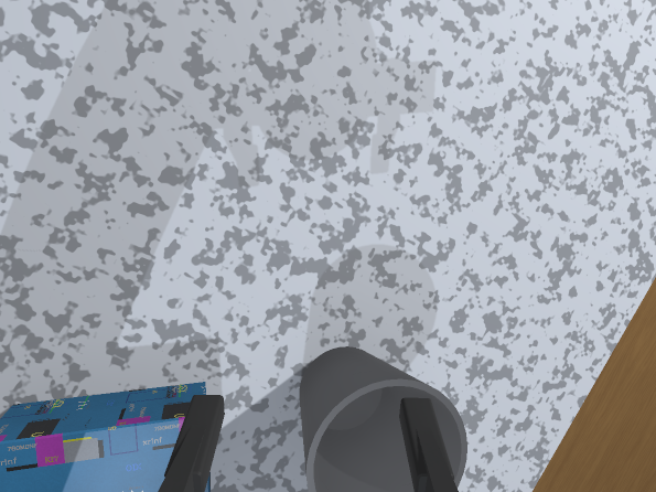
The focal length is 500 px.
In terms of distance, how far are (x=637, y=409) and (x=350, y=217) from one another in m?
1.408

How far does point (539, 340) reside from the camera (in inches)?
12.48

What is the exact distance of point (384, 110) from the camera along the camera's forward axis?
27.6 cm

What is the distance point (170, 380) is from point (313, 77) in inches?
6.96

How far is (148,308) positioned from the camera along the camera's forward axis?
259 mm

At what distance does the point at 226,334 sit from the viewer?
0.270 meters

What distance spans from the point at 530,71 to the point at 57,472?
32.0 cm

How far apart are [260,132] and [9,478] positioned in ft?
0.632

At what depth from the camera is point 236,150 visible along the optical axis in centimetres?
26.0

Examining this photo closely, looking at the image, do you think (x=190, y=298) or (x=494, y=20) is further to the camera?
(x=494, y=20)

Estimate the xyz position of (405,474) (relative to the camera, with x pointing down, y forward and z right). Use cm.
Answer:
(11.3, 24.6, 3.8)

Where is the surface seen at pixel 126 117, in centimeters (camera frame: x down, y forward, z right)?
(-6.3, 24.6, -9.9)

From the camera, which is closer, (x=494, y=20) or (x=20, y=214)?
(x=20, y=214)

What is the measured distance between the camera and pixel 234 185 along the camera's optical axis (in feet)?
0.859

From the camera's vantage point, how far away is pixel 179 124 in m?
0.252

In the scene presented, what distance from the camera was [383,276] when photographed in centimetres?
28.7

